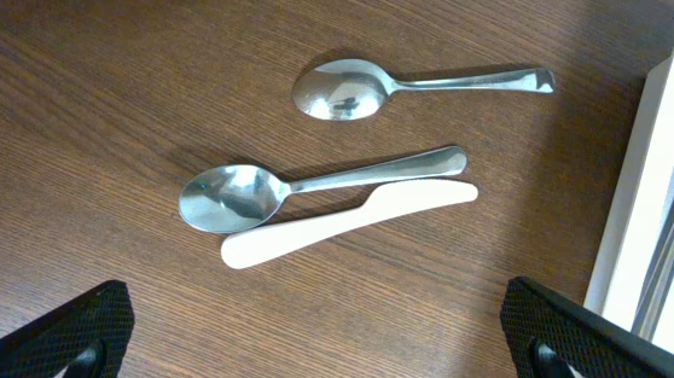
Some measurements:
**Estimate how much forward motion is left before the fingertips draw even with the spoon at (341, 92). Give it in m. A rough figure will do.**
0.19

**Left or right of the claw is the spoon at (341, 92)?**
right

